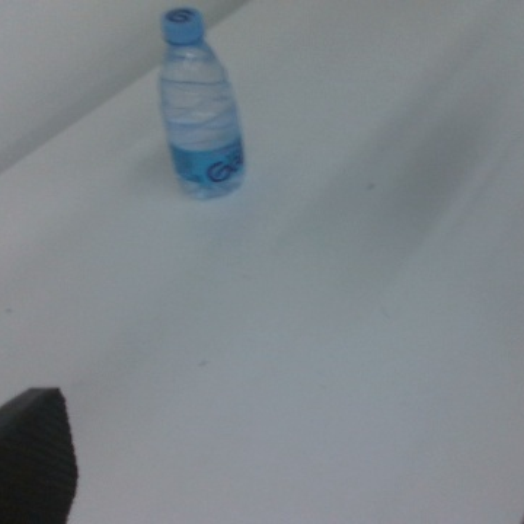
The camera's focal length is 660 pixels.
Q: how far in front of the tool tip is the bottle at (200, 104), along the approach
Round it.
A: 44 centimetres.
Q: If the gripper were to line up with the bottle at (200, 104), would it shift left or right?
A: Left.
